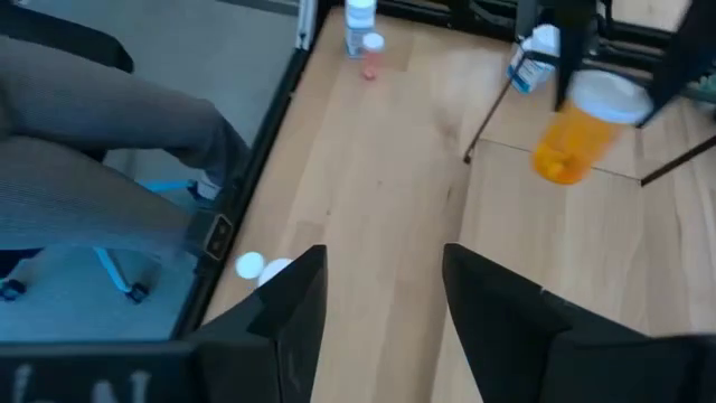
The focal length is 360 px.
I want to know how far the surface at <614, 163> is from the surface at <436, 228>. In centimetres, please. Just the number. 26.8
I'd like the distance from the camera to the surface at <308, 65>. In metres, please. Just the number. 0.542
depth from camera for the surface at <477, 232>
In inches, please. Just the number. 15.5
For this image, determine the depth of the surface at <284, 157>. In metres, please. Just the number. 0.477
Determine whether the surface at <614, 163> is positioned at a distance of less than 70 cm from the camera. yes
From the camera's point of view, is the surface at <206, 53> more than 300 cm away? no
